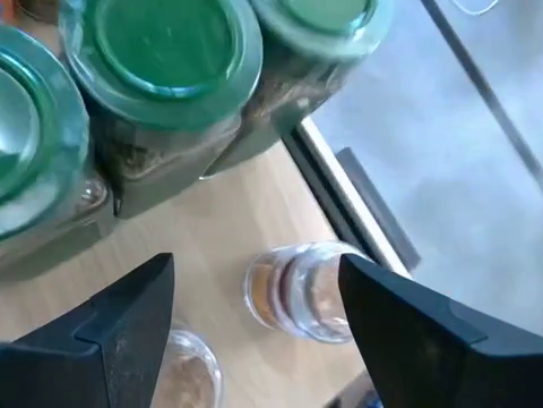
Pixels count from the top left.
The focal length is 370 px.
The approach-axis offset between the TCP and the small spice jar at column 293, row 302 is 0.8 inches.
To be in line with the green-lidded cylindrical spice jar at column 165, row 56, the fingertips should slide 0.9 inches left.
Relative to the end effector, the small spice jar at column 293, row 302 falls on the right.
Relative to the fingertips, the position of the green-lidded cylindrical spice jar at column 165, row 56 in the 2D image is higher.
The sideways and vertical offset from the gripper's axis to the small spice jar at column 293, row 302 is 0.6 inches right and 1.1 inches down.
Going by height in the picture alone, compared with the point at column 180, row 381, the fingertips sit higher.
